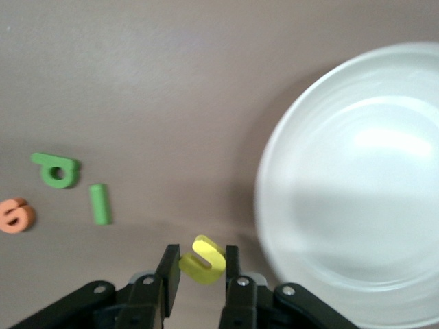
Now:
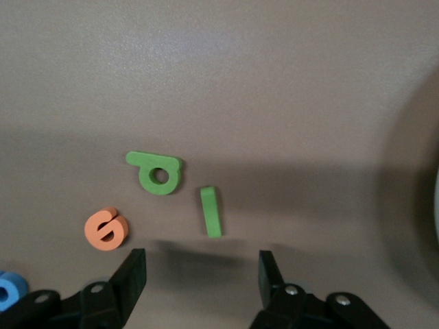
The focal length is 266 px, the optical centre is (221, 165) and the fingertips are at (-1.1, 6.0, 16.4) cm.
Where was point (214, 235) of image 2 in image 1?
[100, 223]
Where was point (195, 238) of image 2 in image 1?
[88, 225]
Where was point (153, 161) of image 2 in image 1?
[52, 161]
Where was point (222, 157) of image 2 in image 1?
[109, 162]
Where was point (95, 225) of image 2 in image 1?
[2, 211]
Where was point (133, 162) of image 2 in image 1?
[36, 161]
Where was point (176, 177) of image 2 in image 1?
[72, 175]
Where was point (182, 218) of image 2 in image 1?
[77, 209]
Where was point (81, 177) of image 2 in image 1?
out of view
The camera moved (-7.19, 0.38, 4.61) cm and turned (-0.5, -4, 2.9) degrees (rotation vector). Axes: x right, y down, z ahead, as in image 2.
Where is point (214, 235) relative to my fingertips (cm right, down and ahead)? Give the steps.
Same point in image 1: (100, 223)
Lens distortion: small
Corrected for the turn = (100, 223) rotated by (0.5, 4, -2.9) degrees = (125, 224)
Parallax in x = 125 − 214 = -89 px
Pixels from centre = 125 − 221 = -96 px
Depth = (focal length × move right − pixels from centre × move ahead) ÷ parallax = (266 × (-7.19) − (-96) × 4.61) ÷ (-89) = (-1912.54 − (-442.56)) ÷ (-89) = -1469.98 ÷ (-89) = 16.5 cm
Right of the camera = (x − centre x) × depth ÷ focal length = (214 − 221) × 16.5 ÷ 266 = -0.4 cm
Down from the camera = (y − centre y) × depth ÷ focal length = (235 − 165) × 16.5 ÷ 266 = 4.3 cm
From the fingertips = (right, down, depth) − fingertips = (-0.4, 4.3, 16.5) − (-1.1, 6.0, 16.4) = (0.7, -1.7, 0.1) cm
Between the fingers? maybe
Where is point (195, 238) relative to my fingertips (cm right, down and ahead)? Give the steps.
Same point in image 1: (88, 225)
Lens distortion: small
Corrected for the turn = (88, 225) rotated by (0.5, 4, -2.9) degrees = (114, 227)
Parallax in x = 114 − 195 = -81 px
Pixels from centre = 114 − 221 = -107 px
Depth = (focal length × move right − pixels from centre × move ahead) ÷ parallax = (266 × (-7.19) − (-107) × 4.61) ÷ (-81) = (-1912.54 − (-493.27)) ÷ (-81) = -1419.27 ÷ (-81) = 17.5 cm
Right of the camera = (x − centre x) × depth ÷ focal length = (195 − 221) × 17.5 ÷ 266 = -1.7 cm
Down from the camera = (y − centre y) × depth ÷ focal length = (238 − 165) × 17.5 ÷ 266 = 4.8 cm
From the fingertips = (right, down, depth) − fingertips = (-1.7, 4.8, 17.5) − (-1.1, 6.0, 16.4) = (-0.6, -1.2, 1.1) cm
Between the fingers? maybe
